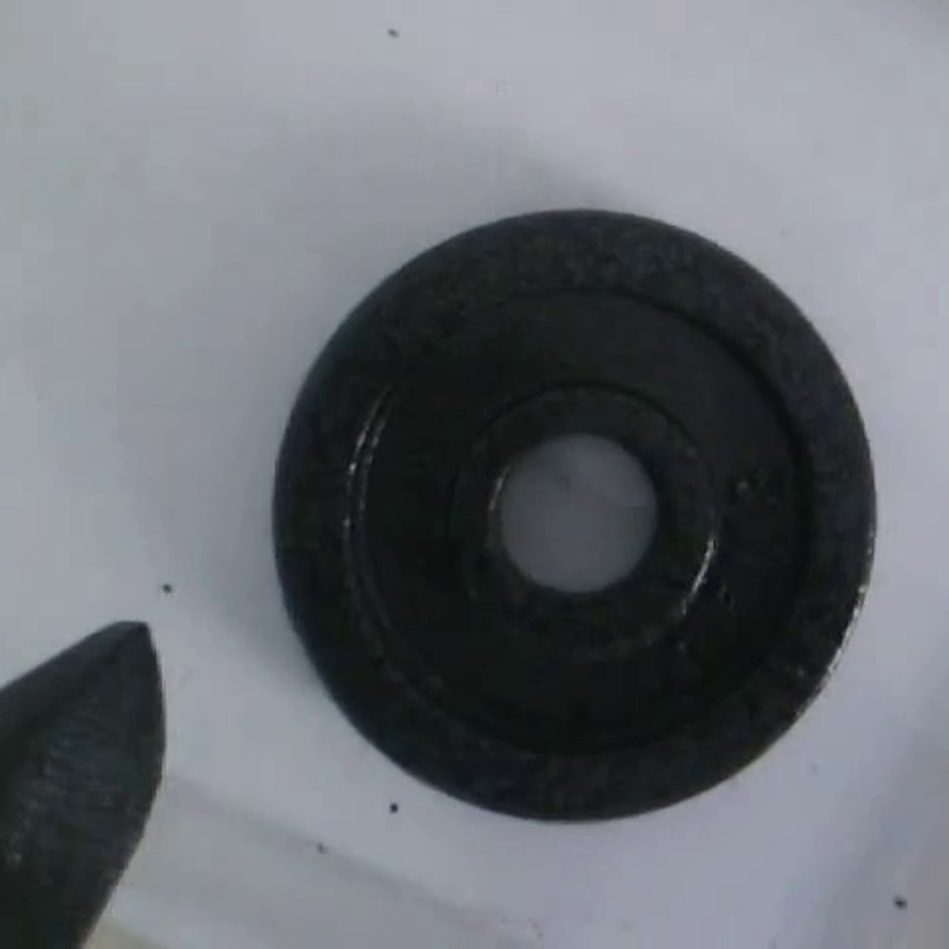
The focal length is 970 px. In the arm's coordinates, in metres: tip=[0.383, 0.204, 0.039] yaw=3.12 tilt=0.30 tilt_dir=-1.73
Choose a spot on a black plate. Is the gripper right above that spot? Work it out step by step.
Black plate: pixel (574, 511)
Where the gripper would land: (571, 623)
Gap right in the picture ≈ 0.001 m
Gap up in the picture ≈ 0.017 m
Picture right, in the arm's axes = (cos(yaw), sin(yaw)) = (cos(3.12), sin(3.12)) = (-1.000, 0.022)
Picture up, in the arm's axes = (-sin(yaw), cos(yaw)) = (-0.022, -1.000)
Move = gap right × picture right + gap up × picture up = 0.001 × (-1.000, 0.022) + 0.017 × (-0.022, -1.000) = (-0.001, -0.017) m
New position = tip + move = (0.383, 0.204) + (-0.001, -0.017) = (0.382, 0.187) m
Distance to move = √((-0.001)² + (-0.017)²) = 0.017 m
Lined up (within 0.02 m)? 0.017 < 0.02, so yes
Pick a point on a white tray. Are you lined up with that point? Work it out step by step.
White tray: pixel (196, 178)
Where the gripper would land: (571, 623)
Gap right in the picture ≈ -0.061 m
Gap up in the picture ≈ 0.070 m
Picture right, in the arm's axes = (cos(yaw), sin(yaw)) = (cos(3.12), sin(3.12)) = (-1.000, 0.022)
Picture up, in the arm's axes = (-sin(yaw), cos(yaw)) = (-0.022, -1.000)
Move = gap right × picture right + gap up × picture up = -0.061 × (-1.000, 0.022) + 0.070 × (-0.022, -1.000) = (0.059, -0.071) m
New position = tip + move = (0.383, 0.204) + (0.059, -0.071) = (0.442, 0.133) m
Distance to move = √(0.059² + (-0.071)²) = 0.092 m
Lined up (within 0.02 m)? 0.092 ≥ 0.02, so no
